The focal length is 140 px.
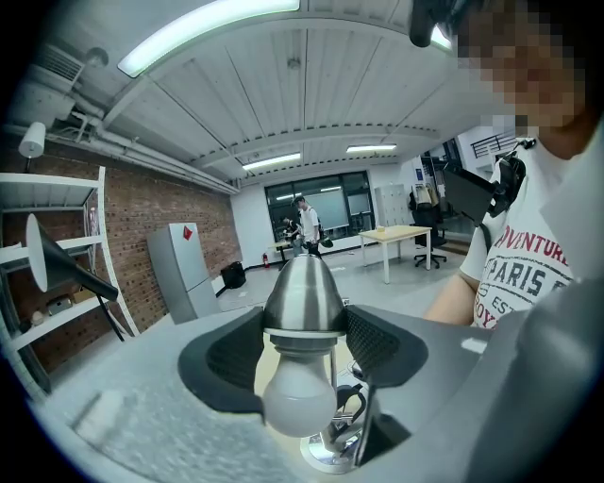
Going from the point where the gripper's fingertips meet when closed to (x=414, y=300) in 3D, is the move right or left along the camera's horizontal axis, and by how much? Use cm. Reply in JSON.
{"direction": "right", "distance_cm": 139.9}

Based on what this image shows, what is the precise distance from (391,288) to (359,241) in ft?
8.95

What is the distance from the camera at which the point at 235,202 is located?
4.10m

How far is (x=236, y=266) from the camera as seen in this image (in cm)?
310.4

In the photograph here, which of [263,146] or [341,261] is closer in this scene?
[263,146]

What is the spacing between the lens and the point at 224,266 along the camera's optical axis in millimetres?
3148

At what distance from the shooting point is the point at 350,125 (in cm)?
213.0

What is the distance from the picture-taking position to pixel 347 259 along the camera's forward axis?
138.86 inches

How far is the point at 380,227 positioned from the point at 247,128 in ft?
9.49

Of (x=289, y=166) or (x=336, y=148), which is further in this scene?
(x=289, y=166)

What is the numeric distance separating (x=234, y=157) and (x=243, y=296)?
103.67 inches

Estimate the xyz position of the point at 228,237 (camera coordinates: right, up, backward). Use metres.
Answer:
(-2.021, 0.082, -3.643)

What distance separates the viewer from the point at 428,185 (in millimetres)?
3909

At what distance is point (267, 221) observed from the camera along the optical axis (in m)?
4.23

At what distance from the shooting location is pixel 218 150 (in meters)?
2.16

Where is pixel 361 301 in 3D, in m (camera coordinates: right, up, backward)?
(0.807, -0.834, -1.762)

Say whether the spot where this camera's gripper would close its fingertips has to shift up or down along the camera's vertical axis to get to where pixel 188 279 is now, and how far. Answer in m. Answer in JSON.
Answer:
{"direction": "down", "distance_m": 0.423}

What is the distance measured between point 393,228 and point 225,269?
3747mm

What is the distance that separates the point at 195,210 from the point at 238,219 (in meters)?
1.70

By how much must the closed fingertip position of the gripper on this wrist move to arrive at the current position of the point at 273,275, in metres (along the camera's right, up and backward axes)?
(-0.722, -0.819, -3.252)

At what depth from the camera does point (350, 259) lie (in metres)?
3.49

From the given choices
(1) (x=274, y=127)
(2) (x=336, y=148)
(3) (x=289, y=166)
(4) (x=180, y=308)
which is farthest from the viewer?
(3) (x=289, y=166)

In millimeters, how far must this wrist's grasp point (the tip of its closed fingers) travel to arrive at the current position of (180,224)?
2016

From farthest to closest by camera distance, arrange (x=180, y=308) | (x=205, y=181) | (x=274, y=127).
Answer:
1. (x=205, y=181)
2. (x=274, y=127)
3. (x=180, y=308)

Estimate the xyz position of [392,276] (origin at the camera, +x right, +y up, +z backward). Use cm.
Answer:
(153.1, -62.9, -215.7)

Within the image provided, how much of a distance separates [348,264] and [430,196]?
3951mm

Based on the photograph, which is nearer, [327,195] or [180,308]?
[180,308]
